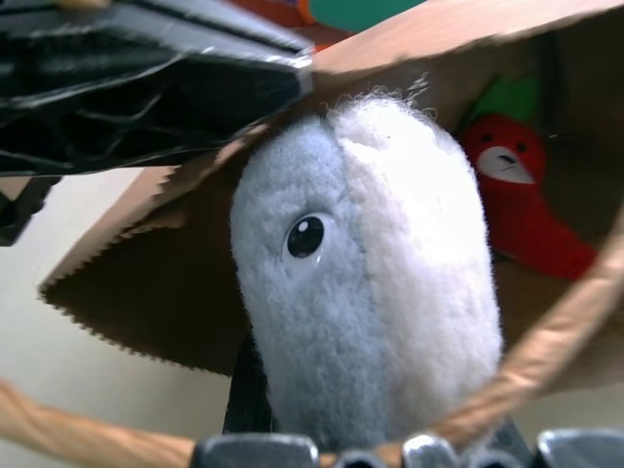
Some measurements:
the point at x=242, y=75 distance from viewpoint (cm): 6.7
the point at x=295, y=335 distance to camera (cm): 5.7
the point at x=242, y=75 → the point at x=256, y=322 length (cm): 4.2
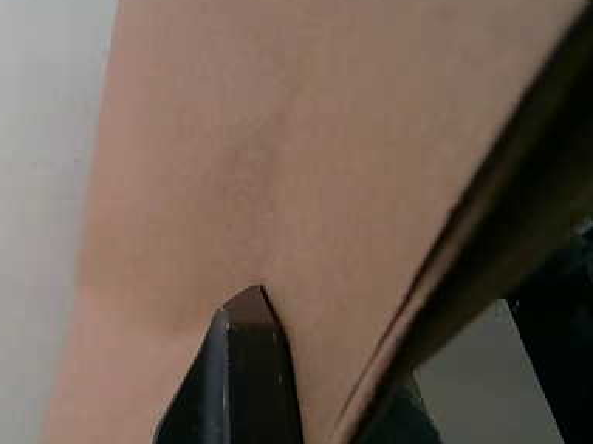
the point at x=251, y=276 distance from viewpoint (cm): 9.6
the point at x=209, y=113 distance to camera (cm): 11.7
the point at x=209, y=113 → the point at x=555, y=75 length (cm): 6.6
